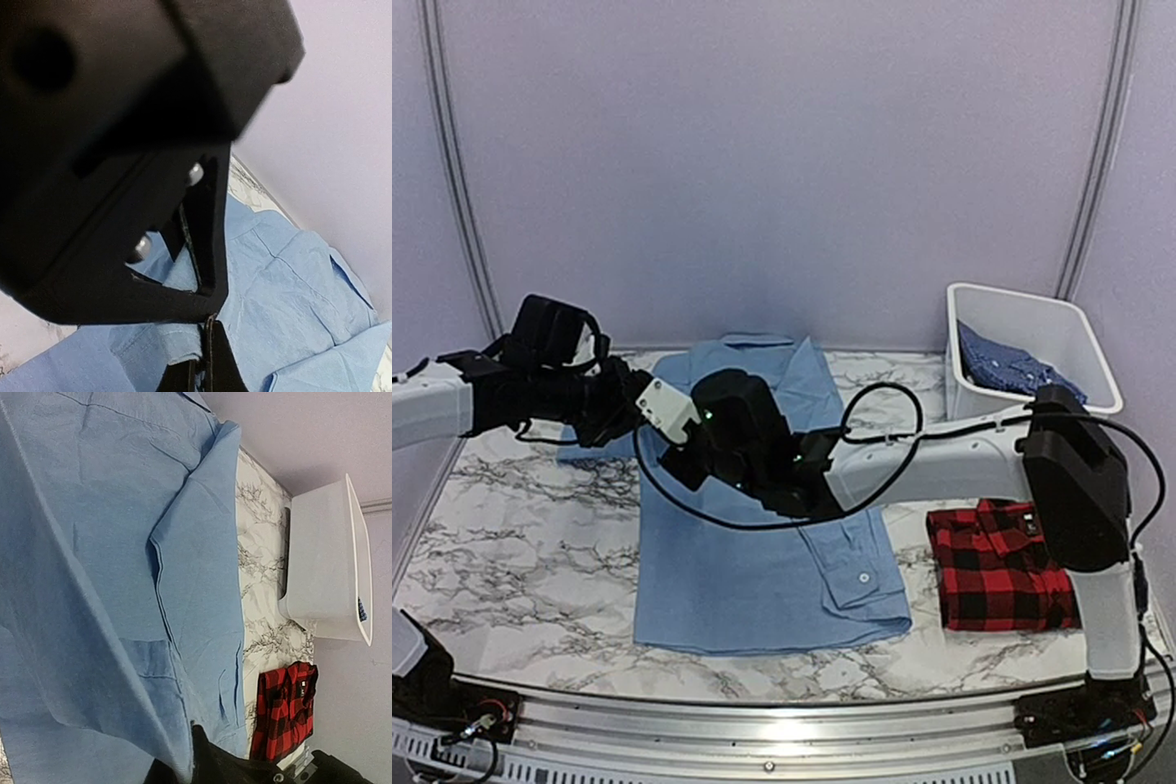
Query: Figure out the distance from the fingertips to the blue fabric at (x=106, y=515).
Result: 23.2 cm.
